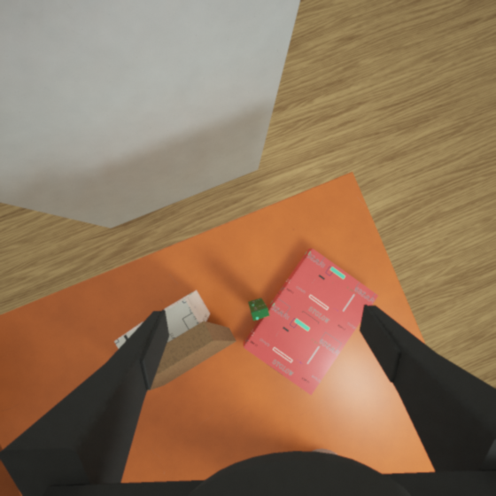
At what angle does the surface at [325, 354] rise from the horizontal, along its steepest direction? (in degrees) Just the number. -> 0
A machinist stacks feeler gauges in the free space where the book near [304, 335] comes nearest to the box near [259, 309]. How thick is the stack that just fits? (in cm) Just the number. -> 1.0
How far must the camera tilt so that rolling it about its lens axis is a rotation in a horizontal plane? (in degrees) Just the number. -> 3
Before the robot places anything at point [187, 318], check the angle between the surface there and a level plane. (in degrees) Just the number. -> 0
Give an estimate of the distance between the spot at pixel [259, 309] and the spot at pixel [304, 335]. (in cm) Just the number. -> 11.9
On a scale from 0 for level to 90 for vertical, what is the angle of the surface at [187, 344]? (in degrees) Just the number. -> 20
